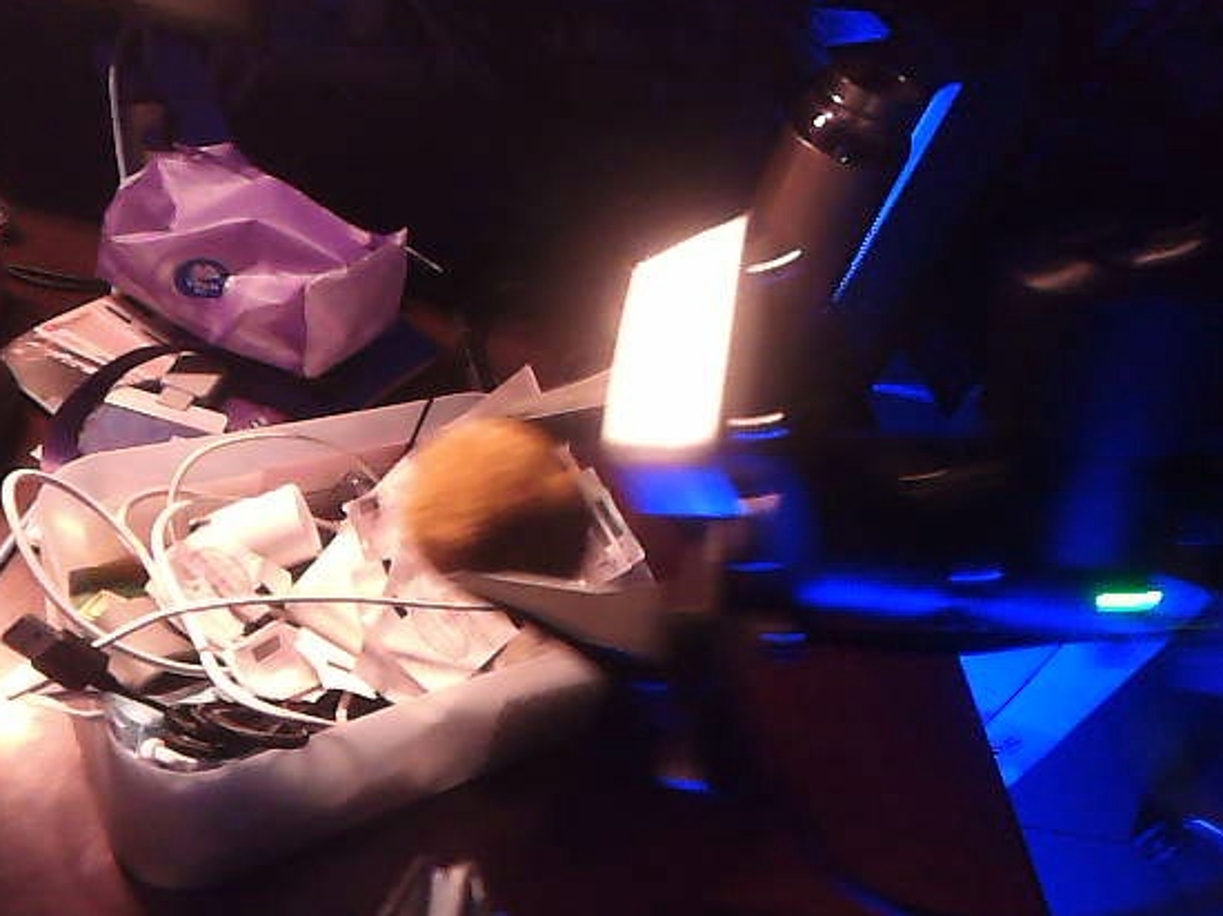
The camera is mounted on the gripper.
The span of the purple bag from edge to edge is 9.5 centimeters.
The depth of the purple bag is 53.0 centimeters.
